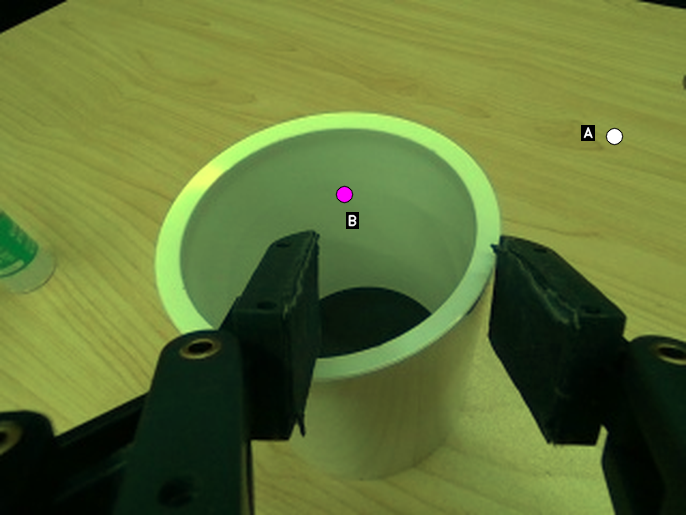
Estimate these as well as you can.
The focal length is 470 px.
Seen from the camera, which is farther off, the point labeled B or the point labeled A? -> point labeled A
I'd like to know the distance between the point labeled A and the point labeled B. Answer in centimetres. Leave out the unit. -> 18.3
